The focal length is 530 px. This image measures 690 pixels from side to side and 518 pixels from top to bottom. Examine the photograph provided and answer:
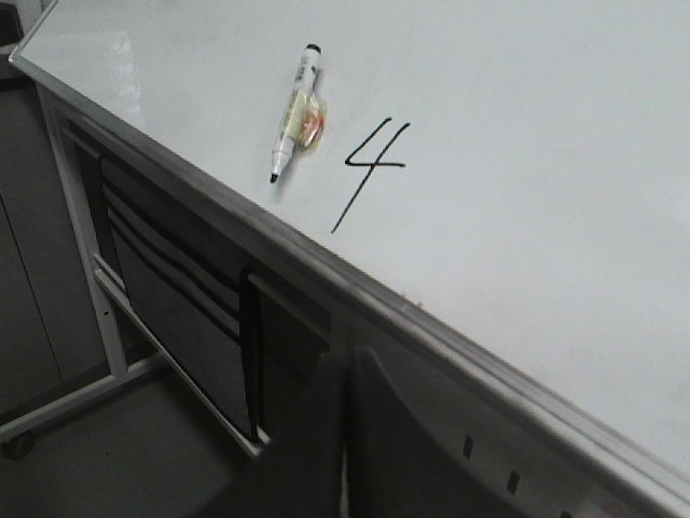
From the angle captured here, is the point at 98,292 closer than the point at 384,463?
No

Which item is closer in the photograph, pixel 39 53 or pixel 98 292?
pixel 39 53

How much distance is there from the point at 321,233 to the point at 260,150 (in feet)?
0.39

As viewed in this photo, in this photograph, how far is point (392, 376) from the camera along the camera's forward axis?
0.46m

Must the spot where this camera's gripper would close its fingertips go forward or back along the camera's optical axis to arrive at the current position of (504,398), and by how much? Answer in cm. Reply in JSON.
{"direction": "forward", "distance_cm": 17.3}

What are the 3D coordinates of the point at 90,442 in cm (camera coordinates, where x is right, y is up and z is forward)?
(-60.1, -45.2, 123.5)

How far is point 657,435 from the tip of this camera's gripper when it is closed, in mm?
212

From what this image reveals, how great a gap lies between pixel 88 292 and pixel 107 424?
1.109ft

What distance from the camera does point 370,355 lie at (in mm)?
111

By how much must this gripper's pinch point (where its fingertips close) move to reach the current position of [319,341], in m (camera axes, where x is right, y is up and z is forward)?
(-0.030, -0.061, 0.407)

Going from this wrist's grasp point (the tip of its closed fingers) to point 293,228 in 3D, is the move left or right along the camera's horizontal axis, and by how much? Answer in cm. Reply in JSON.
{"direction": "left", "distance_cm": 4.4}

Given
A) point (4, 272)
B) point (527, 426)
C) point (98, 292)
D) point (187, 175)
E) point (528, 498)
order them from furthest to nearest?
point (98, 292) > point (4, 272) > point (187, 175) > point (528, 498) > point (527, 426)

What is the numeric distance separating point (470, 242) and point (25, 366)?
1163mm

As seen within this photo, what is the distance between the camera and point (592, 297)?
11.55 inches

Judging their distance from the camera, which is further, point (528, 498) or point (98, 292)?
point (98, 292)

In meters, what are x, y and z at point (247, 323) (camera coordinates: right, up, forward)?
(-0.118, -0.087, 0.609)

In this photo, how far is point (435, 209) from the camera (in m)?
0.36

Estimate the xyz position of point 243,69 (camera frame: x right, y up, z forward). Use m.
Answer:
(-0.105, 0.177, 0.527)

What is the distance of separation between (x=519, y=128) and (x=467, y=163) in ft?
0.13

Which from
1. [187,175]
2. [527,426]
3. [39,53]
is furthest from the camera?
[39,53]

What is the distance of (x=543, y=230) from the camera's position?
317 mm

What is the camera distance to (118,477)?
116.7cm

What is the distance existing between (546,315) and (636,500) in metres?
0.10

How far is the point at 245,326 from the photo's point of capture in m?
0.61

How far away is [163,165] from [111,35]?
286 mm

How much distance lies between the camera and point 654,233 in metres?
0.29

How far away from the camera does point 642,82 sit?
31.9cm
